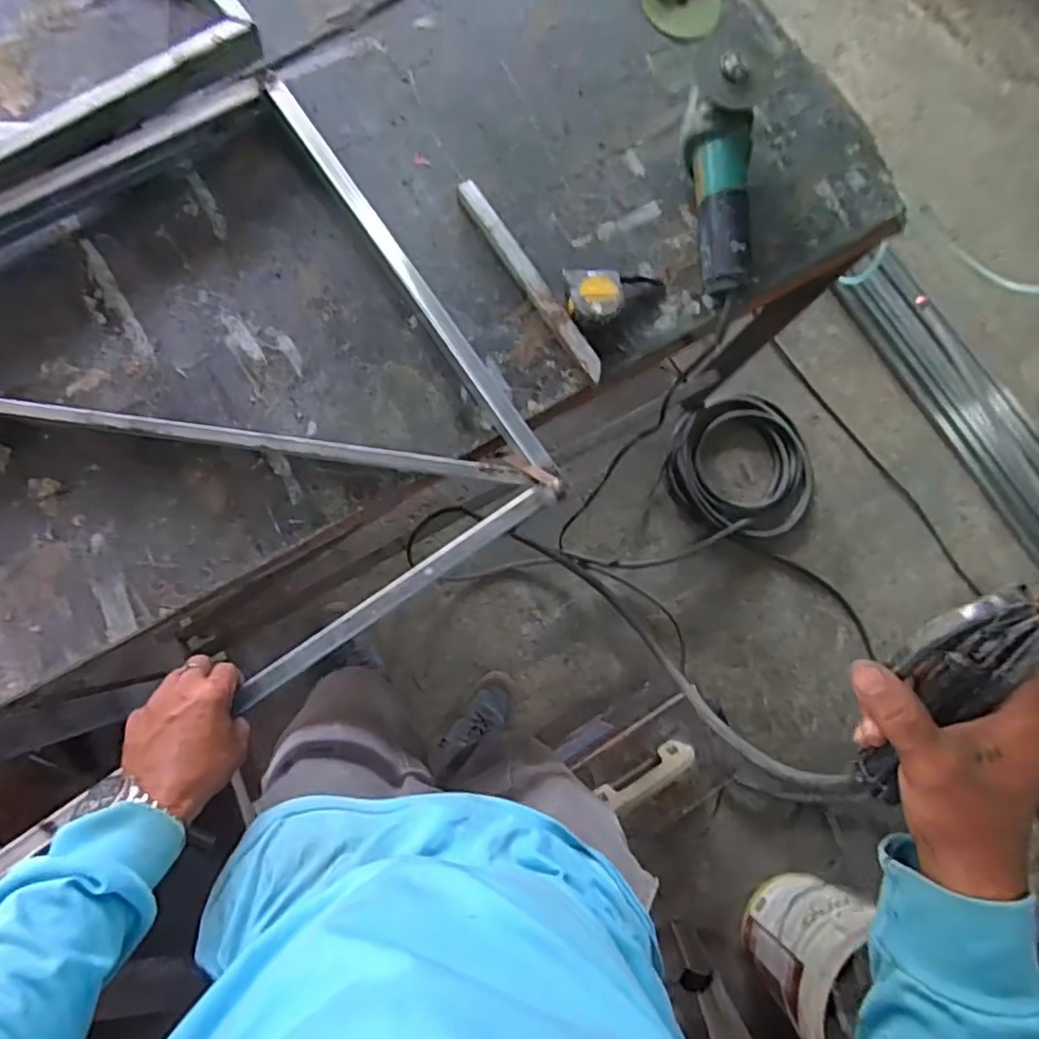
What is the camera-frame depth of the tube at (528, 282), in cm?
71.0
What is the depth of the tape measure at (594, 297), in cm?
70.5
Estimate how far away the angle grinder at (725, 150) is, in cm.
71.2
